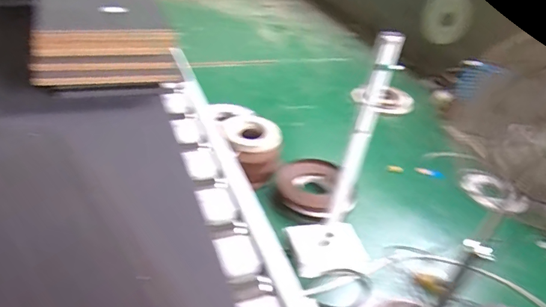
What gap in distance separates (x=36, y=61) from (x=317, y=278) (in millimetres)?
1359

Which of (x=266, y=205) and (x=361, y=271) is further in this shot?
(x=266, y=205)

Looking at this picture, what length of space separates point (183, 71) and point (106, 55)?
279 mm

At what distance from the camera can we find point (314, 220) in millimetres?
2007

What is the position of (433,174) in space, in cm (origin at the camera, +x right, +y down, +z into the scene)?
(97.0, 12.9, 255.1)

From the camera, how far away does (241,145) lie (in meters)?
2.26

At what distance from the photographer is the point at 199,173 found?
112.3cm

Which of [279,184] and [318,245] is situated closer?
[318,245]

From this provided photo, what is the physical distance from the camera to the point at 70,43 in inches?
47.40

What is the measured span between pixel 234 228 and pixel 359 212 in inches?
66.48

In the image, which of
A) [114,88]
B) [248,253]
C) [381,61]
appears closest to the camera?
[248,253]

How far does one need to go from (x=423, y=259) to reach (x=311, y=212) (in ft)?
1.88

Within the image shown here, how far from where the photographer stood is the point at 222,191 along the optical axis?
1.09 meters

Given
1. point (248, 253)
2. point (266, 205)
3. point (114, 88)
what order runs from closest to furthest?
point (248, 253) → point (114, 88) → point (266, 205)

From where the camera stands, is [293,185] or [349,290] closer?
[349,290]

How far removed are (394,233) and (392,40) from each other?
131.8 cm

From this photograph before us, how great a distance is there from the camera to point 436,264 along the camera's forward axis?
1.92 m

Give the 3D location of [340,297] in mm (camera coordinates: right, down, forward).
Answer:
(279, 599, 1758)

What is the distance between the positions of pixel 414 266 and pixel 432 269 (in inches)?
3.71

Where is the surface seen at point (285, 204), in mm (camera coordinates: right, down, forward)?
(60, 248, 2066)

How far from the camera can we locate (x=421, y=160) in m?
2.68

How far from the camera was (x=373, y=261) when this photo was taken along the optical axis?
1921 mm

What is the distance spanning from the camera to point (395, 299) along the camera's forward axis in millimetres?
1762
